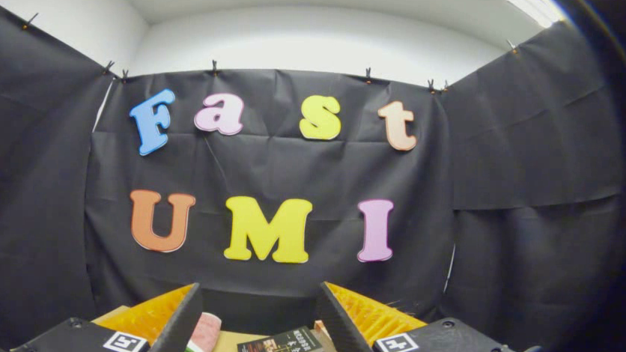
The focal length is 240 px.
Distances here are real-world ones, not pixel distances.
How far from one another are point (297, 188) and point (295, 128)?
32.5 cm

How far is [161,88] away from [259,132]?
0.690 metres

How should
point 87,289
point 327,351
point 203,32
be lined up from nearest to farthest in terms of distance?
point 327,351, point 87,289, point 203,32

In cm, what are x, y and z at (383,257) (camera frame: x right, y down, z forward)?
(31.2, 39.0, 95.1)

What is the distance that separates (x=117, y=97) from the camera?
1001 mm

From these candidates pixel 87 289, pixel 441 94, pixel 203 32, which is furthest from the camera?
pixel 203 32

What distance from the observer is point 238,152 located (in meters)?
1.028

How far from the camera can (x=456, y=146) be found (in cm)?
111.1

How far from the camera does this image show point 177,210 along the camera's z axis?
92.6cm

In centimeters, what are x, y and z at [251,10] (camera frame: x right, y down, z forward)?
(-51.6, -197.7, 185.5)

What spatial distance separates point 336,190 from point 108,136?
120.8 centimetres

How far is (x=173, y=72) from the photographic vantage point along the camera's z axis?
3.703ft

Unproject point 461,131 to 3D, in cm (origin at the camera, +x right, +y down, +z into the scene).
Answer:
(79.9, -26.3, 107.3)

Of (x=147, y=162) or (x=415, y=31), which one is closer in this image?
(x=147, y=162)

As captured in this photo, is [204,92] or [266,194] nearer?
[266,194]

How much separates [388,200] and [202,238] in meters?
0.820

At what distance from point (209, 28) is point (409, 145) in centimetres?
214.1

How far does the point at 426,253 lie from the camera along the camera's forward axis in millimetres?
980

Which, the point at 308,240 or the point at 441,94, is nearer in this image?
the point at 308,240

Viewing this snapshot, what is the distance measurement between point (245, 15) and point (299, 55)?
987 mm

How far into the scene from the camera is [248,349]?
0.577m

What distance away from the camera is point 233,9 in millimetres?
1921

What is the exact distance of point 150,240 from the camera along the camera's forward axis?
86.0 cm
